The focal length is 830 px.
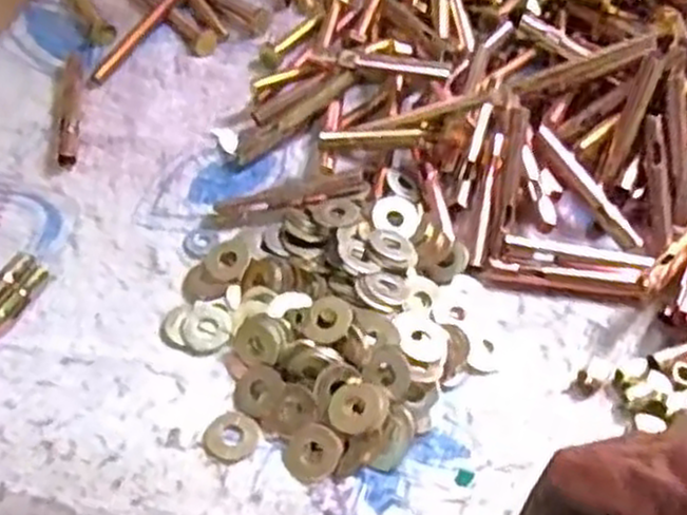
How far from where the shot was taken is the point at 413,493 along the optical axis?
37.7 cm

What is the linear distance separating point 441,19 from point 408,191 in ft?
0.442

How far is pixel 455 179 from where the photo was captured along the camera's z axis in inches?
18.82

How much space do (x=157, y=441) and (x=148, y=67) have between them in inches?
9.73

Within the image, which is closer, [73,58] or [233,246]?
[233,246]

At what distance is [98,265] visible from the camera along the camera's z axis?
44.5 centimetres

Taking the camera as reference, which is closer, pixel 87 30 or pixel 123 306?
pixel 123 306

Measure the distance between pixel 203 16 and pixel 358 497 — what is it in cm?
33.8

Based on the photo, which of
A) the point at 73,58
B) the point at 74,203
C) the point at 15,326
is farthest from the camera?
the point at 73,58

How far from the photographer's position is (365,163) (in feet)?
1.620

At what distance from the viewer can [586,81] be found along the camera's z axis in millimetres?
506

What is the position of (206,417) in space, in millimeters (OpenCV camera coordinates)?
(-65, 76, 396)

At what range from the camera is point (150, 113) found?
1.639 ft

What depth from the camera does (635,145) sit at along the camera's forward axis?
0.470 m

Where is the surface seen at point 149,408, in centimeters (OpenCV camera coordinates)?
(-9.3, 7.2, 39.8)

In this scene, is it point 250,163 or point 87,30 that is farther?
point 87,30

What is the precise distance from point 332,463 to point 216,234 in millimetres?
147

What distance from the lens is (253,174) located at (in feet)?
1.589

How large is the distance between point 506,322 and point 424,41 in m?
0.183

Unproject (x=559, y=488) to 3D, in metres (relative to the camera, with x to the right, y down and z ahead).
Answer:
(0.072, 0.077, 0.278)

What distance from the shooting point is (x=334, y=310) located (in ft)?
1.315

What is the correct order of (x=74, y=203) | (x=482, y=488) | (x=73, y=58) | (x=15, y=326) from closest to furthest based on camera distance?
(x=482, y=488) < (x=15, y=326) < (x=74, y=203) < (x=73, y=58)

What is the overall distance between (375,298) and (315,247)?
5.4 cm
